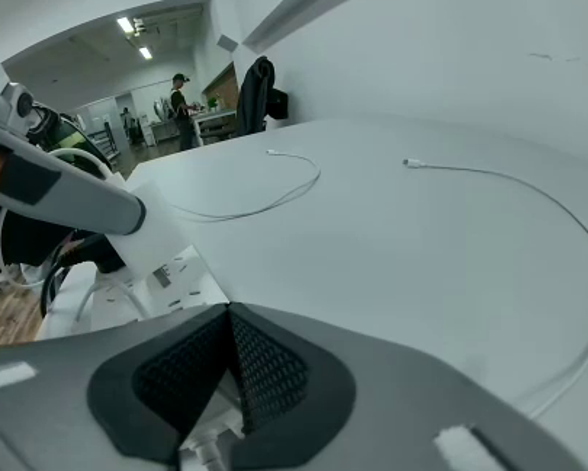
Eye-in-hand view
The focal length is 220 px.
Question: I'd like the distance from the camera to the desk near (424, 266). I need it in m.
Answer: 0.177

